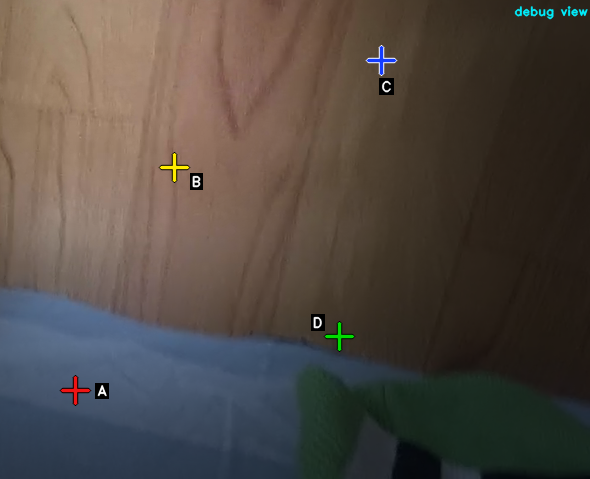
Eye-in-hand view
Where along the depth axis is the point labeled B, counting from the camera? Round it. It's about 32cm away.
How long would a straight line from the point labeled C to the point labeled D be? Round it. Estimated: 14cm.
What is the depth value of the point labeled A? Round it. About 26cm.
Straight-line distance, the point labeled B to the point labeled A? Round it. Approximately 12cm.
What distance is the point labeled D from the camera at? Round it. Maybe 33cm.
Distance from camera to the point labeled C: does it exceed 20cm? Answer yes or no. yes
